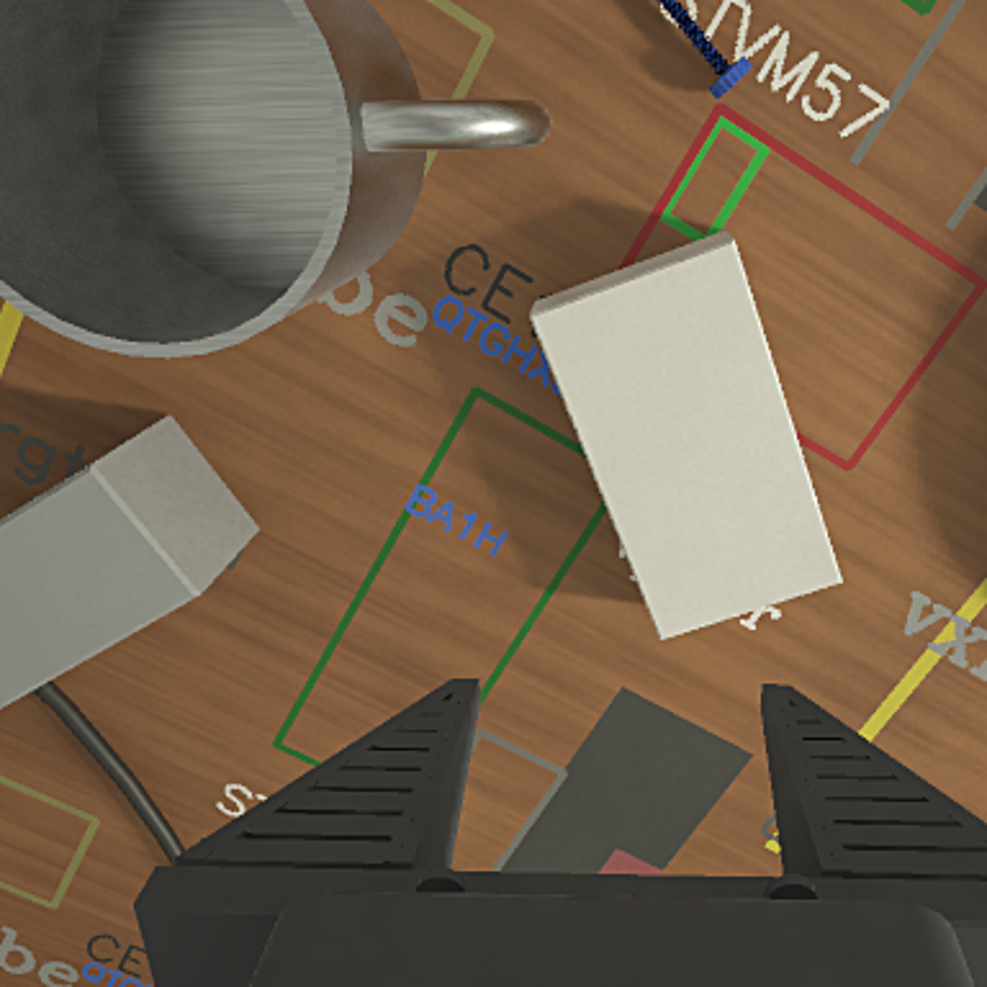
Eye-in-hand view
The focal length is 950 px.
**Question:** What offset, measured in the gripper's frame, separates the fingertips from the mug?
(1) left by 11.6 cm / down by 6.3 cm / forward by 15.1 cm (2) right by 11.6 cm / down by 6.3 cm / forward by 15.1 cm (3) right by 11.6 cm / up by 6.3 cm / forward by 15.1 cm (4) left by 11.6 cm / up by 6.3 cm / forward by 15.1 cm
**Answer:** 4

**Question:** to point at the bolt how must the gripper move in left right and up down
(1) left by 2.1 cm / down by 9.0 cm (2) left by 2.1 cm / up by 9.0 cm (3) right by 2.1 cm / down by 9.0 cm (4) right by 2.1 cm / up by 9.0 cm
**Answer:** 4

**Question:** Is the target, the block at 96,561, left or right of where the fingers are?
(1) left (2) right
**Answer:** 1

**Question:** Check which is nearer my gripper tips — the box at 687,435 or pixel 499,348.
(1) pixel 499,348 (2) the box at 687,435
**Answer:** 2

**Question:** How far is pixel 147,764 displaced sideways from the gripper fingers?
(1) left by 16.8 cm (2) right by 16.8 cm
**Answer:** 1

